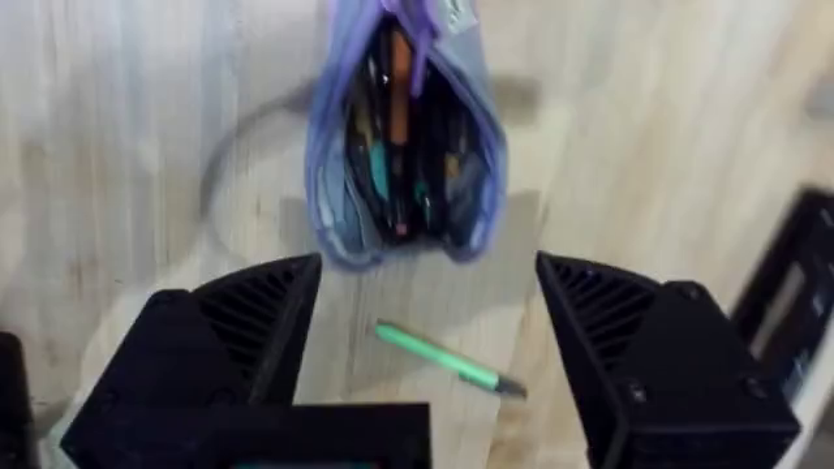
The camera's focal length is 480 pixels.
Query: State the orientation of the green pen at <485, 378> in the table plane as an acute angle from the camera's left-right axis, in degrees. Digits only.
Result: 32
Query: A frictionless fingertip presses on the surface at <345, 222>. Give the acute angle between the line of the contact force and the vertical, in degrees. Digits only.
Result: 64
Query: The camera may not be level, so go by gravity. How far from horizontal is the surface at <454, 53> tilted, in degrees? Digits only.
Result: 66
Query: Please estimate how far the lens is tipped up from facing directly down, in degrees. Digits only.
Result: 20
